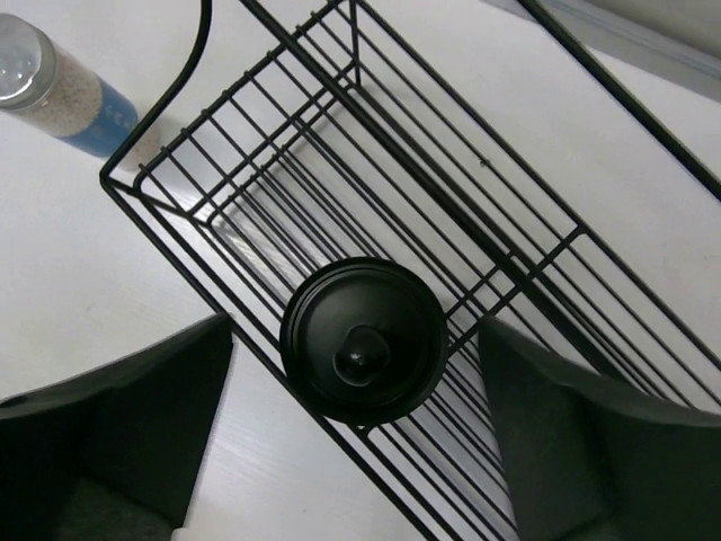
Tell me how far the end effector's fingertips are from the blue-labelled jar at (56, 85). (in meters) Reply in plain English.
Approximately 0.286 metres.
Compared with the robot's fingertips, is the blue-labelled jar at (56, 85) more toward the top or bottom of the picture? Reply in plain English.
The blue-labelled jar at (56, 85) is closer to the top edge than the robot's fingertips.
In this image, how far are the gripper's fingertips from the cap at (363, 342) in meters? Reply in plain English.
About 0.025 metres straight-line.
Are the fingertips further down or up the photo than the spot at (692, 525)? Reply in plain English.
In the photo, the fingertips appear further up.
